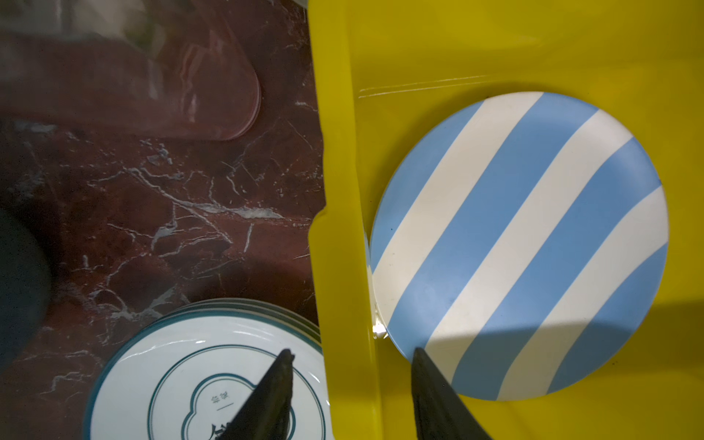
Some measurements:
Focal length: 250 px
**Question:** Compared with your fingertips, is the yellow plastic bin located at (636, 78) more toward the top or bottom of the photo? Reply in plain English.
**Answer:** The yellow plastic bin located at (636, 78) is nearer the top of the photo than the fingertips.

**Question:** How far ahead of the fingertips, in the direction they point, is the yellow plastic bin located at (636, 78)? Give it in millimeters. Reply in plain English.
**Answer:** 124 mm forward.

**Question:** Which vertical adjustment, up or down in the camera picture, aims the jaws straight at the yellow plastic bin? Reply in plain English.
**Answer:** Move the hand up.

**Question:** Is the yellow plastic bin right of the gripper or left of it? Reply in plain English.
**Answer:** Hmm, right.

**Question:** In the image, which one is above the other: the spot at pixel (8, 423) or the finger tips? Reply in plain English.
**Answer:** In the image, the finger tips are above the spot at pixel (8, 423).

